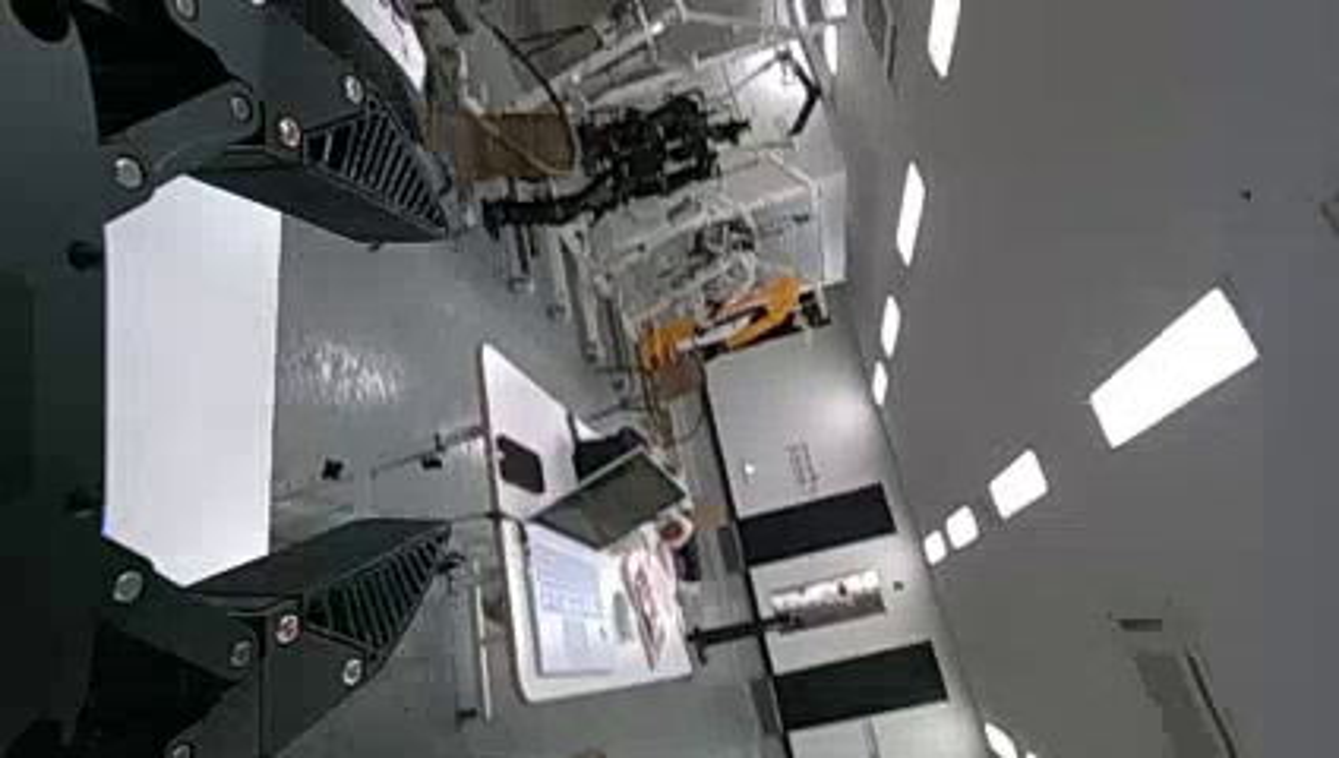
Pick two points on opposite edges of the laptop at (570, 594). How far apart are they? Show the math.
Real size ≈ 24.1 cm
Endpoints: (564, 537), (580, 675)
Size in the image = √((580 - 564)² + (675 - 537)²) = 139 px
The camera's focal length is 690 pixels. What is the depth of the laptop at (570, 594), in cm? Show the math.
Distance from the camera = focal length × real size / size in the image = 690 × 24.1 / 139 = 119.6 cm
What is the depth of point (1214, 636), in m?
3.00
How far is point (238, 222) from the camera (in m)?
0.58
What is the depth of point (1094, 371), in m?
3.46
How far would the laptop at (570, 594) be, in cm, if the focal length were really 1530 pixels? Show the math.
Distance from the camera = focal length × real size / size in the image = 1530 × 24.1 / 139 = 265.3 cm
